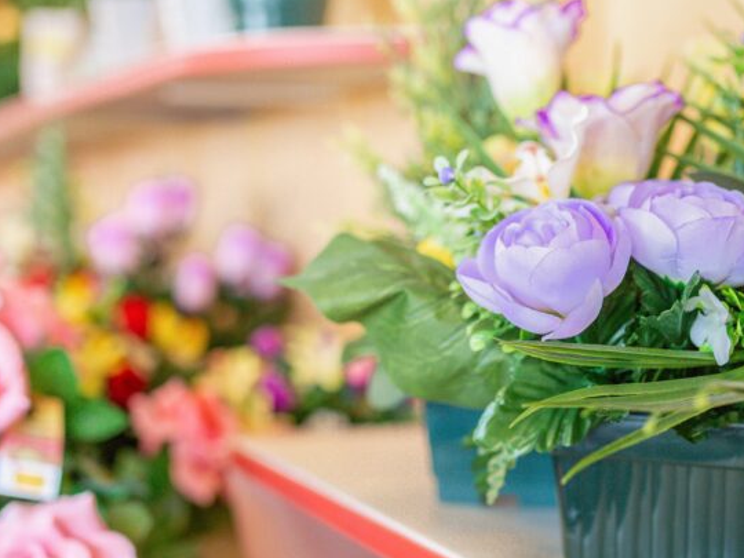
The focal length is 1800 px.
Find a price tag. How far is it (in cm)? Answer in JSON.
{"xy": [32, 453], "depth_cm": 111.4}
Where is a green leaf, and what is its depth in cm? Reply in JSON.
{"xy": [404, 318], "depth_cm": 91.5}
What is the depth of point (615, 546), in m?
0.881
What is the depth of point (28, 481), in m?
1.103
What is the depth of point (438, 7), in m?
1.095
